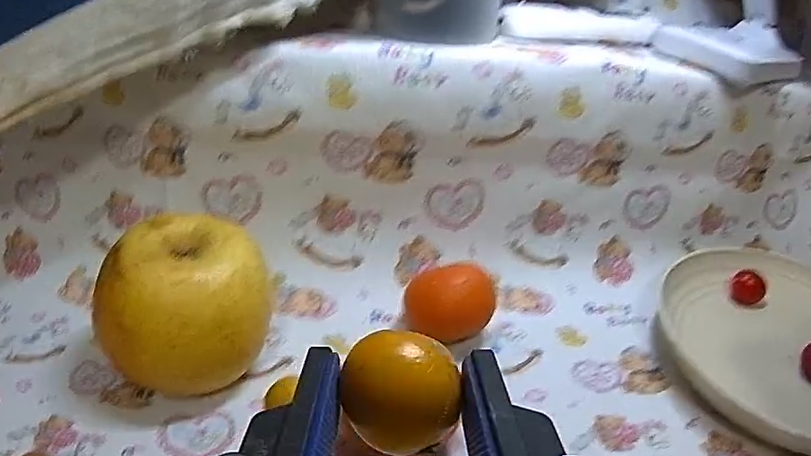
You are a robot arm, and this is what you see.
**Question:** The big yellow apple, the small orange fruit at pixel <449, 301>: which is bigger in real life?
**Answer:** The big yellow apple

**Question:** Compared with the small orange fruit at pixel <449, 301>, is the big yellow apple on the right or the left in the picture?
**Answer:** Left

